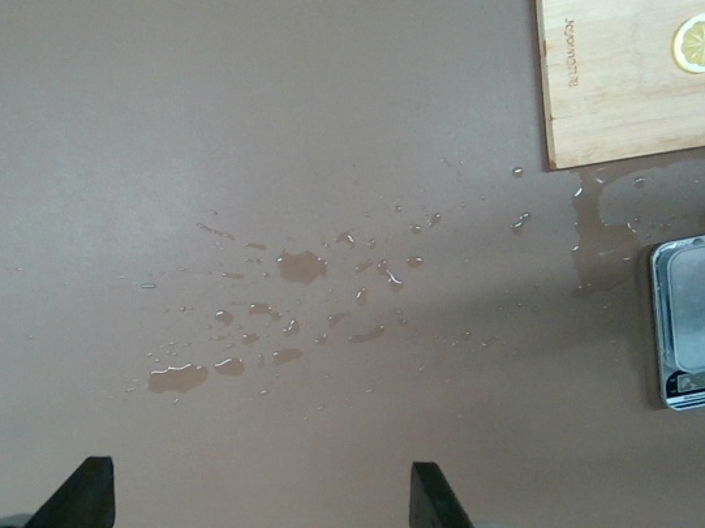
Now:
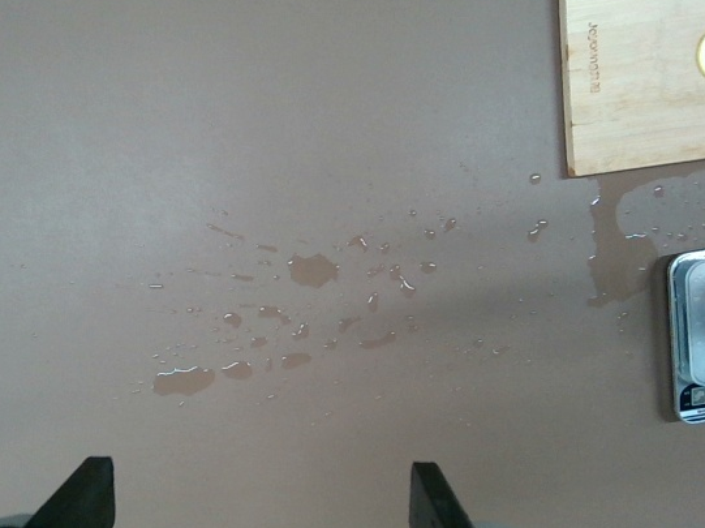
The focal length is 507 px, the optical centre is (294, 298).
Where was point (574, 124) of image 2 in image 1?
[553, 118]
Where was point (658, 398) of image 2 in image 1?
[645, 386]
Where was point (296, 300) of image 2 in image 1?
[286, 297]
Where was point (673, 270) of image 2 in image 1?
[655, 259]
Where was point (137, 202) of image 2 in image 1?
[128, 204]
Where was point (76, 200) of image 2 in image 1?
[68, 203]
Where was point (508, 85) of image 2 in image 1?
[489, 81]
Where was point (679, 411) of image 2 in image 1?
[666, 398]
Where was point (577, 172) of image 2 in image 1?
[559, 165]
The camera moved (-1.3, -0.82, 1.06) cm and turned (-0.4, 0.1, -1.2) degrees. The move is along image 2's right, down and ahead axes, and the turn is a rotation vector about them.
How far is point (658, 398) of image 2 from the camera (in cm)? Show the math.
In image 1: (645, 386)
Lens distortion: small
With the camera's turn undone = (645, 386) rotated by (0.4, -0.1, 1.2) degrees = (641, 390)
Disparity in x = 641 - 658 = -17 px
Pixels from centre = 641 - 294 = 347 px
Depth = (focal length · move right - pixels from centre · move ahead) / disparity = (507 · (-1.3) - 347 · 1.06) / (-17) = (-659.1 - 367.82) / (-17) = -1026.92 / (-17) = 60.4 cm
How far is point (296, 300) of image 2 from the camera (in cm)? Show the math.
In image 1: (286, 297)
Lens distortion: small
With the camera's turn undone = (286, 297) rotated by (0.4, -0.1, 1.2) degrees = (285, 293)
Disparity in x = 285 - 296 = -11 px
Pixels from centre = 285 - 294 = -9 px
Depth = (focal length · move right - pixels from centre · move ahead) / disparity = (507 · (-1.3) - (-9) · 1.06) / (-11) = (-659.1 - (-9.54)) / (-11) = -649.56 / (-11) = 59.1 cm
